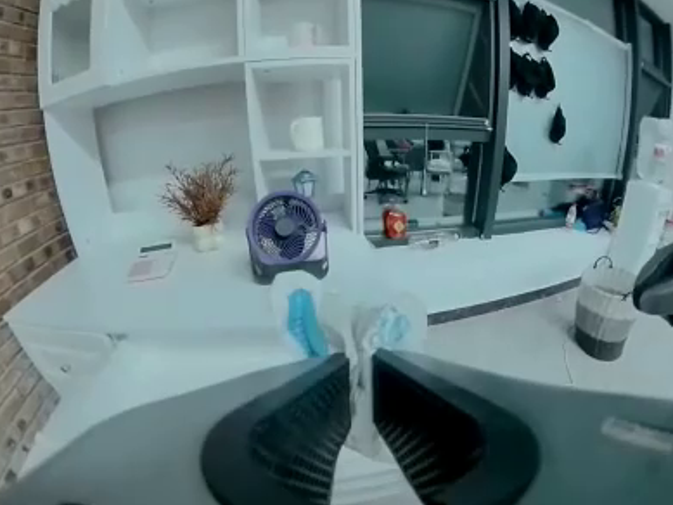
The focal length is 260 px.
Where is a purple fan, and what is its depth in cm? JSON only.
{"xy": [284, 232], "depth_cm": 51.6}
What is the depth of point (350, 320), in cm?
11.2
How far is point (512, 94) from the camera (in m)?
1.367
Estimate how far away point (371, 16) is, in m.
1.098
